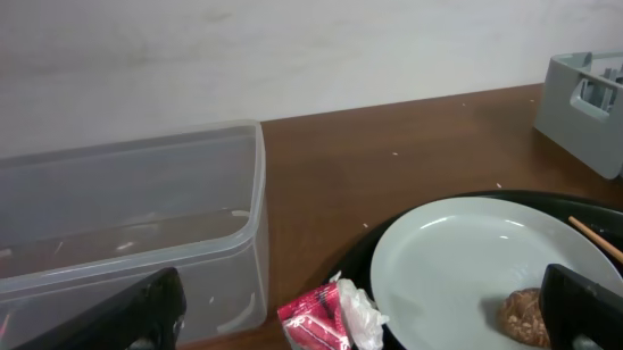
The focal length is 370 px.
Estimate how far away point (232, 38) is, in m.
0.548
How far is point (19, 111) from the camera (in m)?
0.526
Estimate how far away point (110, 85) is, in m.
0.538
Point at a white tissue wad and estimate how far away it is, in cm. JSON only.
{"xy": [365, 321], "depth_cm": 23.4}
